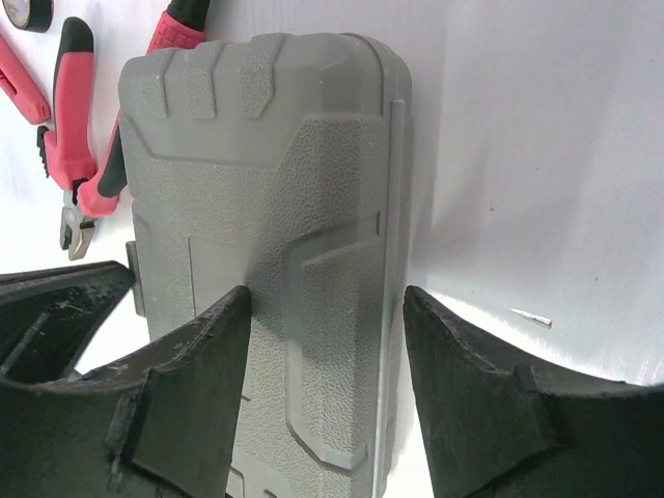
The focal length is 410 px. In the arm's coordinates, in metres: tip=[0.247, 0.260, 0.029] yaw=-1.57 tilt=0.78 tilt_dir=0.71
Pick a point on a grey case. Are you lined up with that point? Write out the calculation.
Grey case: pixel (266, 145)
Spot straight below the gripper: (330, 294)
Error right in the picture ≈ -0.009 m
Error up in the picture ≈ 0.054 m
Picture right, in the arm's axes = (cos(yaw), sin(yaw)) = (cos(-1.57), sin(-1.57)) = (0.001, -1.000)
Picture up, in the arm's axes = (-sin(yaw), cos(yaw)) = (1.000, 0.001)
Move = error right × picture right + error up × picture up = -0.009 × (0.001, -1.000) + 0.054 × (1.000, 0.001) = (0.054, 0.009) m
Goal = tip + move = (0.247, 0.260) + (0.054, 0.009) = (0.301, 0.269) m
Distance to move = √(0.054² + 0.009²) = 0.055 m
Lined up (within 0.02 m)? 0.055 ≥ 0.02, so no
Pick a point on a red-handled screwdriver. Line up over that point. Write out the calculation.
Red-handled screwdriver: pixel (181, 28)
Spot straight below the gripper: (330, 294)
Error right in the picture ≈ -0.092 m
Error up in the picture ≈ 0.099 m
Picture right, in the arm's axes = (cos(yaw), sin(yaw)) = (cos(-1.57), sin(-1.57)) = (0.001, -1.000)
Picture up, in the arm's axes = (-sin(yaw), cos(yaw)) = (1.000, 0.001)
Move = error right × picture right + error up × picture up = -0.092 × (0.001, -1.000) + 0.099 × (1.000, 0.001) = (0.099, 0.092) m
Goal = tip + move = (0.247, 0.260) + (0.099, 0.092) = (0.346, 0.352) m
Distance to move = √(0.099² + 0.092²) = 0.135 m
Already lined up (within 0.02 m)? 0.135 ≥ 0.02, so no
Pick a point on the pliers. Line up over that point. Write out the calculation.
Pliers: pixel (63, 145)
Spot straight below the gripper: (330, 294)
Error right in the picture ≈ -0.204 m
Error up in the picture ≈ 0.043 m
Picture right, in the arm's axes = (cos(yaw), sin(yaw)) = (cos(-1.57), sin(-1.57)) = (0.001, -1.000)
Picture up, in the arm's axes = (-sin(yaw), cos(yaw)) = (1.000, 0.001)
Move = error right × picture right + error up × picture up = -0.204 × (0.001, -1.000) + 0.043 × (1.000, 0.001) = (0.043, 0.204) m
Goal = tip + move = (0.247, 0.260) + (0.043, 0.204) = (0.290, 0.464) m
Distance to move = √(0.043² + 0.204²) = 0.208 m
Already lined up (within 0.02 m)? 0.208 ≥ 0.02, so no
